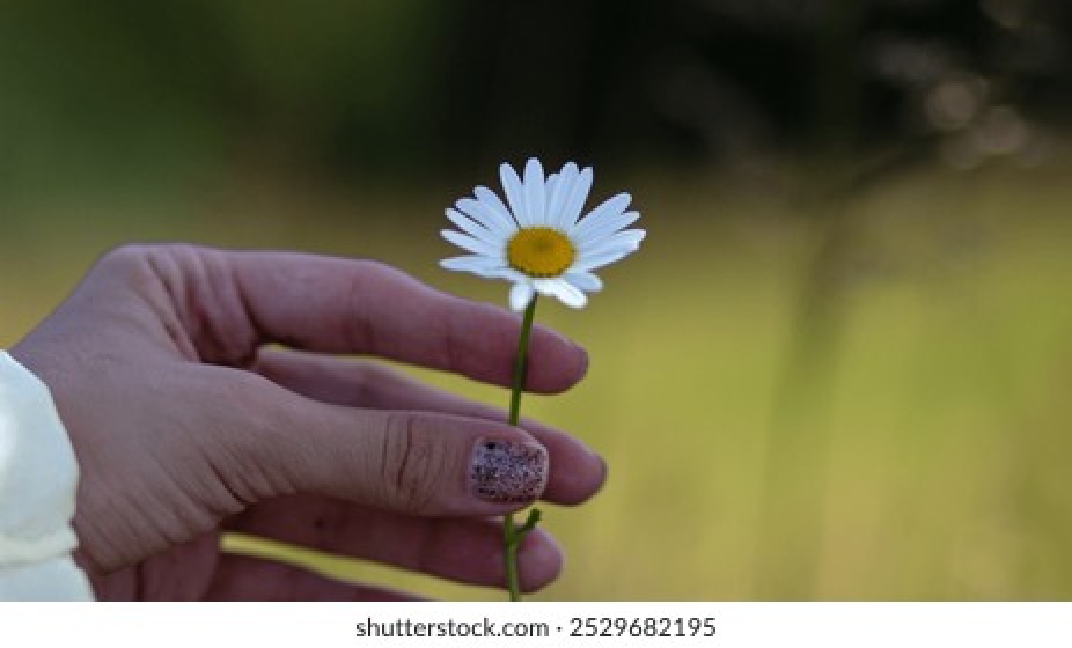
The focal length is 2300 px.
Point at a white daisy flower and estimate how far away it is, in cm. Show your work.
Position in the image: (542, 234)
Edge pixels: (443, 234), (642, 234)
Span in the image = 642 - 443 = 199 px
Physical span: about 3.8 cm
Depth = focal length * physical span / span in the image = 2300 * 3.8 / 199 = 43.9 cm
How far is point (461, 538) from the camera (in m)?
0.57
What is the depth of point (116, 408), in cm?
49.0
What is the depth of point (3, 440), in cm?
47.3
